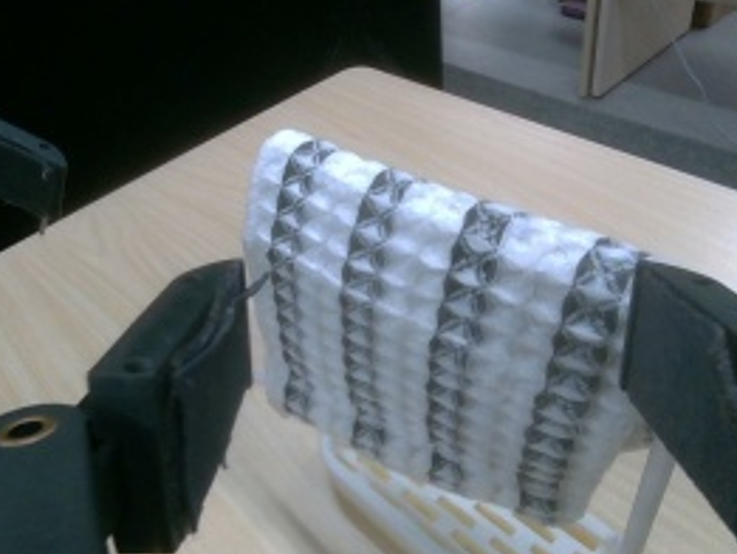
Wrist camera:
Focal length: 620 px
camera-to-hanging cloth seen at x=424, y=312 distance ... 18 centimeters.
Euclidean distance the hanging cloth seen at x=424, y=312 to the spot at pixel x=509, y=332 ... 3 centimeters.
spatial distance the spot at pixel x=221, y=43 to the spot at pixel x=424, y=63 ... 47 centimeters.
